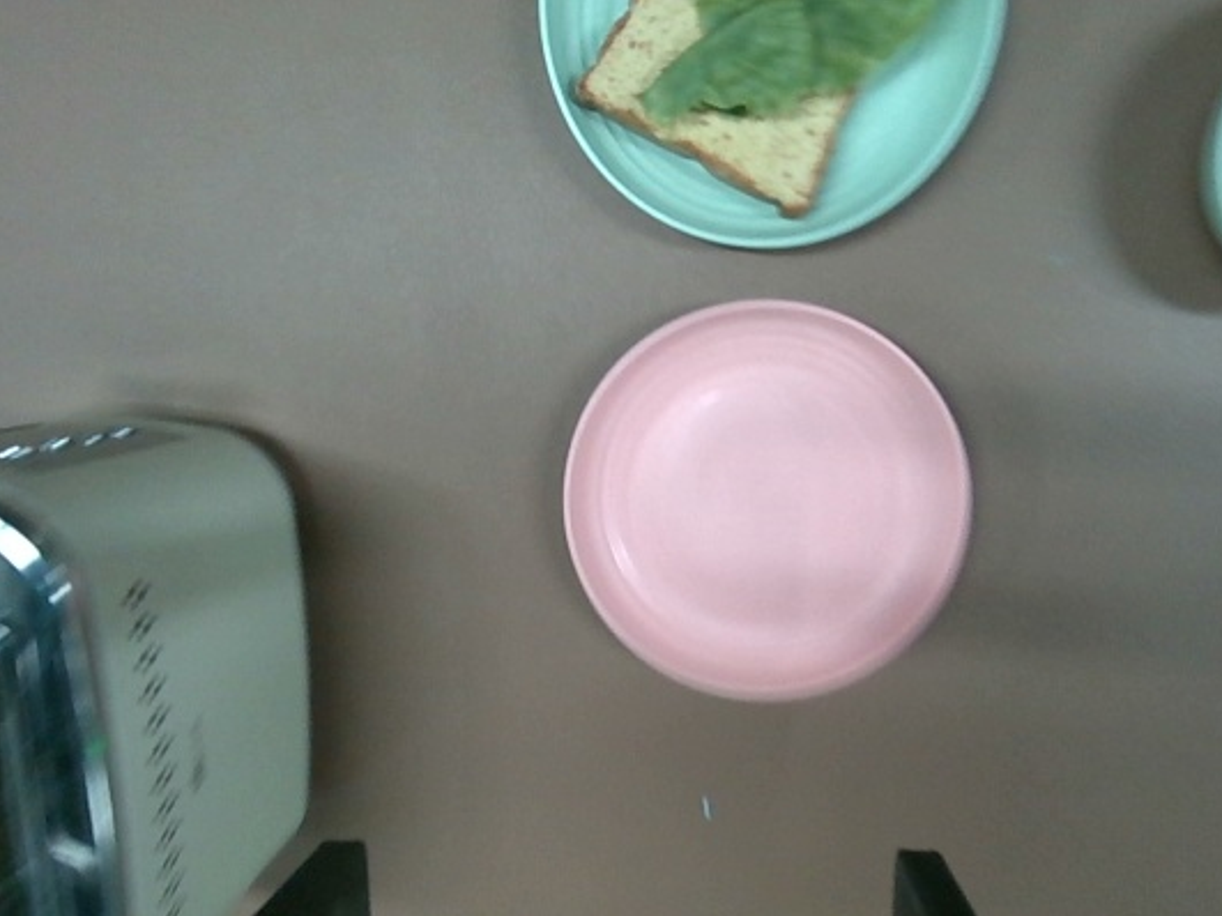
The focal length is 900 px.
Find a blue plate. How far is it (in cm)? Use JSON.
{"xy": [914, 111], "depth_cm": 40.0}
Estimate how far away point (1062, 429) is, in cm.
44.1
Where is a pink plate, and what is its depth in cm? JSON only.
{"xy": [769, 491], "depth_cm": 45.8}
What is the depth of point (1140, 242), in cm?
41.6
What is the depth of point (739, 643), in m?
0.473
